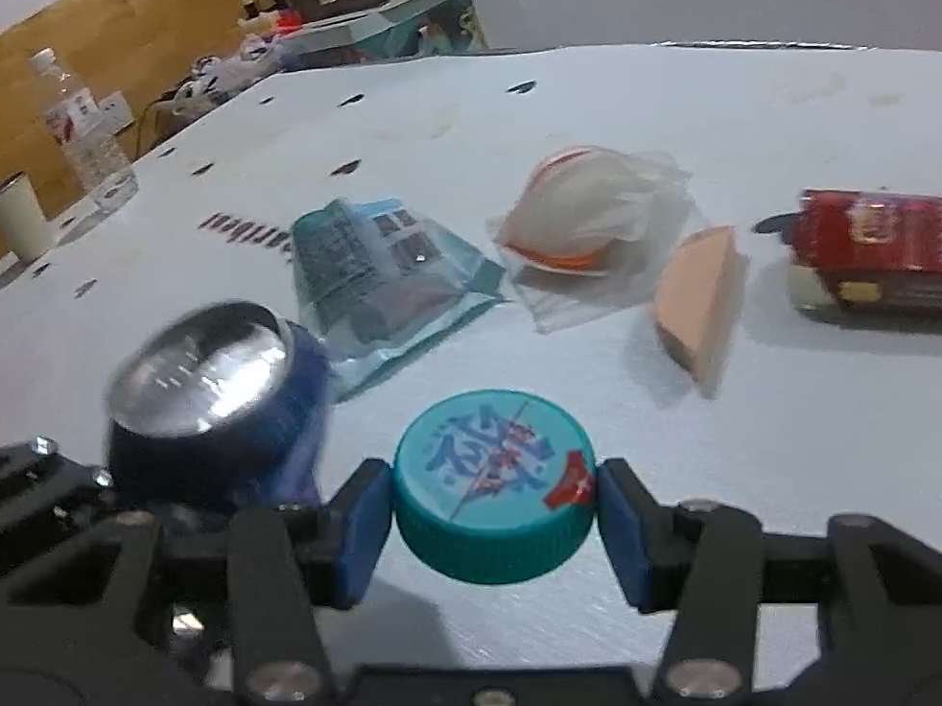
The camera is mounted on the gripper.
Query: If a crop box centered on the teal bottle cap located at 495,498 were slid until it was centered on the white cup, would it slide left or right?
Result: left
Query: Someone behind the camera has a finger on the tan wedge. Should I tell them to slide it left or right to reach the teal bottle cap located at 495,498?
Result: left
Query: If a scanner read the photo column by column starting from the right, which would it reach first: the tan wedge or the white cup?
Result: the tan wedge
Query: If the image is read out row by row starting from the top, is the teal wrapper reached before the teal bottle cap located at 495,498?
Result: yes
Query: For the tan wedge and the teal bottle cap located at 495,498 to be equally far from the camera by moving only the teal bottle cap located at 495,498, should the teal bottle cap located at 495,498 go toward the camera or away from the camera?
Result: away from the camera
